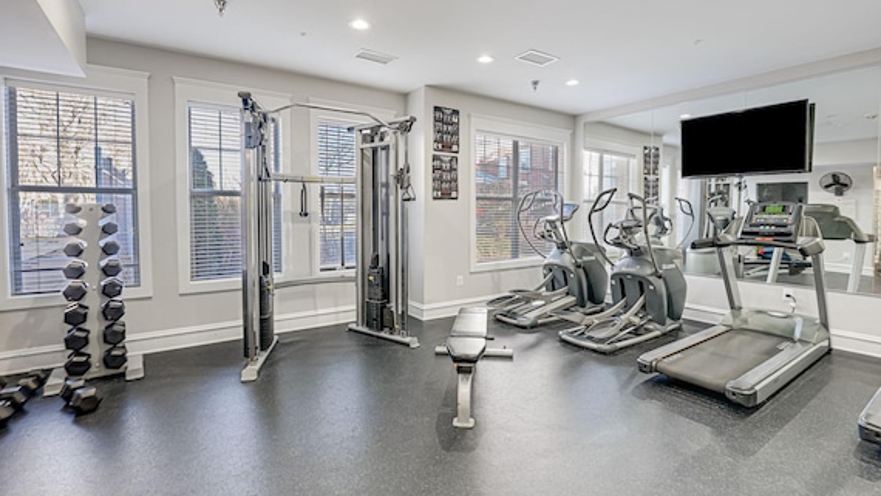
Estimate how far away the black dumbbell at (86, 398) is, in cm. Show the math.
Edges: (67, 400), (101, 400)
Physical span: about 24.0 cm
Span in pixels = 101 - 67 = 34 px
Focal length: about 420 px
Depth = focal length * physical span / span in pixels = 420 * 24.0 / 34 = 296.5 cm
